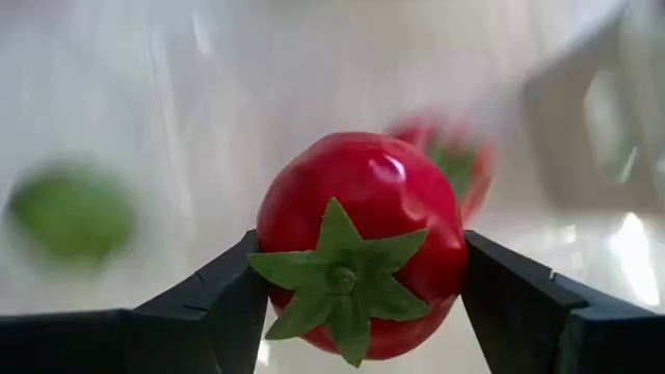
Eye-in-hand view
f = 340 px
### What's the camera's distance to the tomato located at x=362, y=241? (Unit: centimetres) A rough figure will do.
Its depth is about 8 cm.

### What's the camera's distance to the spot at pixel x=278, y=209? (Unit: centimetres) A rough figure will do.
Its depth is about 9 cm.

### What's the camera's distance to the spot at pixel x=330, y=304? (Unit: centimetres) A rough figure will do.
Its depth is about 9 cm.

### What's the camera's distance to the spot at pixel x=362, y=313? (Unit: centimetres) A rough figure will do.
Its depth is about 9 cm.

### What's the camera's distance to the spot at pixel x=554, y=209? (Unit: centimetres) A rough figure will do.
Its depth is about 25 cm.

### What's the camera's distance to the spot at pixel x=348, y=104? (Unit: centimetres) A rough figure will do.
Its depth is about 23 cm.

